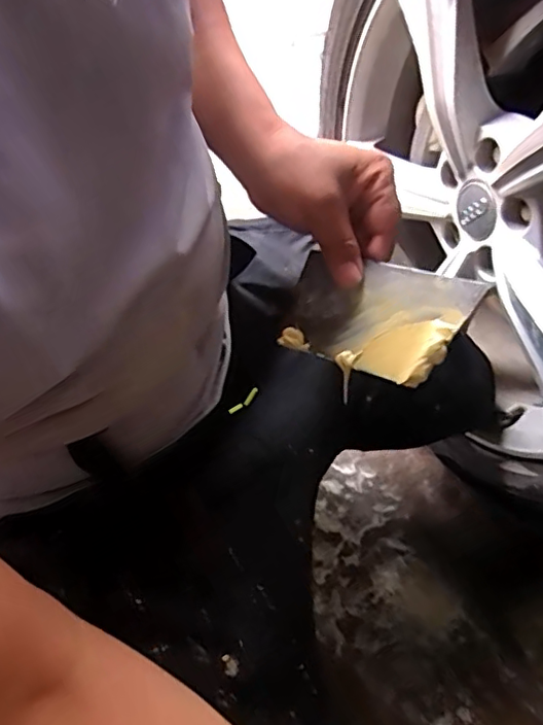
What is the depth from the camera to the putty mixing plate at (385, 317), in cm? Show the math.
Edge pixels: (297, 285), (470, 319)
Actual span across the view ≈ 12.0 cm
Span in the image = √((470 − 297)² + (319 − 285)²) = 176 px
Focal length ≈ 580 px
Distance = focal length × actual span ÷ span in the image = 580 × 12.0 ÷ 176 = 39.5 cm
